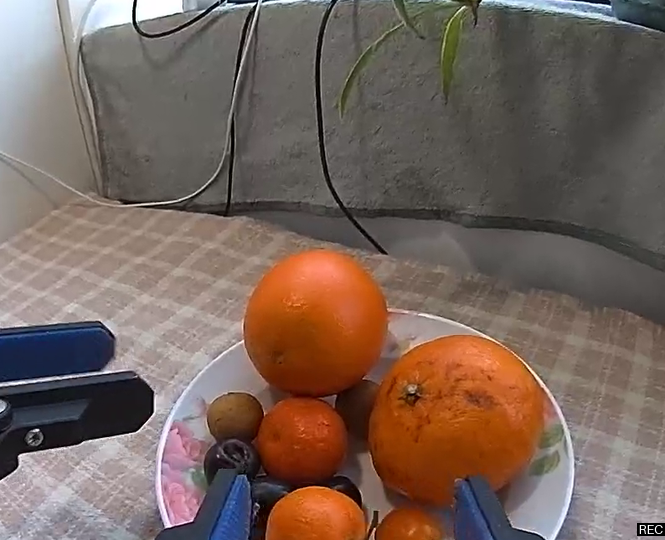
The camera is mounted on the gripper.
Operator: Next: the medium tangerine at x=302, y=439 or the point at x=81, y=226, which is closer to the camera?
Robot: medium tangerine at x=302, y=439
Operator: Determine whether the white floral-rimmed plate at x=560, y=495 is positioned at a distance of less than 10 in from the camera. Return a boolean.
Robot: true
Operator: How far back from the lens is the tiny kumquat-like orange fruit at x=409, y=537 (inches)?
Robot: 6.7
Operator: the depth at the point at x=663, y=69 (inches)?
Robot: 9.9
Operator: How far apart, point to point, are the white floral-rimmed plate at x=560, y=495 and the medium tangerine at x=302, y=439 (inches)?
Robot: 4.2
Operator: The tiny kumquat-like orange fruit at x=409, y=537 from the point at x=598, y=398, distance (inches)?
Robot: 5.9
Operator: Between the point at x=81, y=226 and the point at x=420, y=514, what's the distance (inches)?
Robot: 18.2
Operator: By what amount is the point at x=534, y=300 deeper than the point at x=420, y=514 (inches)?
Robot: 6.2
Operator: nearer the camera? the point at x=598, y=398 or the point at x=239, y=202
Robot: point at x=598, y=398
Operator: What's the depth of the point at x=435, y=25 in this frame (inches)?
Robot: 12.5
